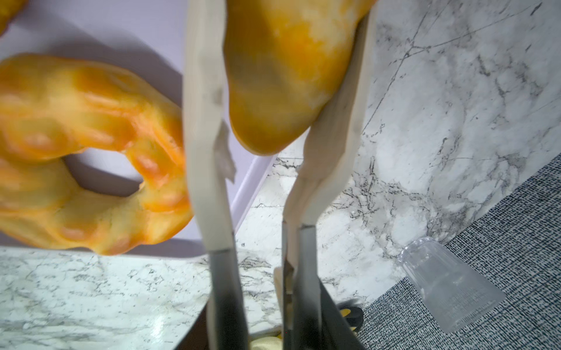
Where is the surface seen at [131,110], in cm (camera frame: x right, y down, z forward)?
(-6.2, -2.4, 8.6)

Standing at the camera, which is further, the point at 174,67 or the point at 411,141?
the point at 411,141

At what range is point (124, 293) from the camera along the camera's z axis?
0.180 m

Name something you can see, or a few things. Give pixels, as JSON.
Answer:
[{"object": "clear cup", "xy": [449, 281]}]

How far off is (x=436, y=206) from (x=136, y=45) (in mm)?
349

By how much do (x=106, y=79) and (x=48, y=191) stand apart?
0.065 metres

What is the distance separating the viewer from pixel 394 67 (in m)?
0.141

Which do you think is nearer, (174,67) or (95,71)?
(95,71)

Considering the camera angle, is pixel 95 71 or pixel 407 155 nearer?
pixel 95 71

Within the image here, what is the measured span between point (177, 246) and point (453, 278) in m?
0.333

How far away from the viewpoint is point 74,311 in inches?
6.84

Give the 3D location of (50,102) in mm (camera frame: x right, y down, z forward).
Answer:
(-87, -24, 77)

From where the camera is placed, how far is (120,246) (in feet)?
0.384

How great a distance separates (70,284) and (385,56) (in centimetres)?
29.1

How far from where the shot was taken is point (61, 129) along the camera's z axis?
0.083m

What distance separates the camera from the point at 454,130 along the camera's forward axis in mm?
196

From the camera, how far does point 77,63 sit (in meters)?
0.079

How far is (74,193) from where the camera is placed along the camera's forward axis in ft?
0.358
